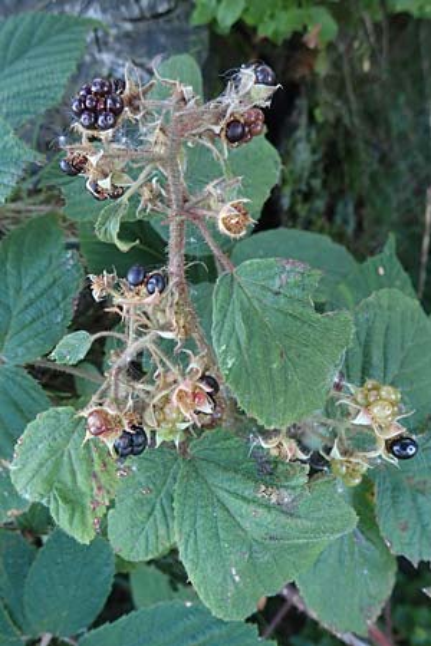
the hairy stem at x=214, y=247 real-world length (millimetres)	19
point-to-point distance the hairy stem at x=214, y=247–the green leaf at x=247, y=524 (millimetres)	86
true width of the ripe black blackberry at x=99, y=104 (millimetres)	16
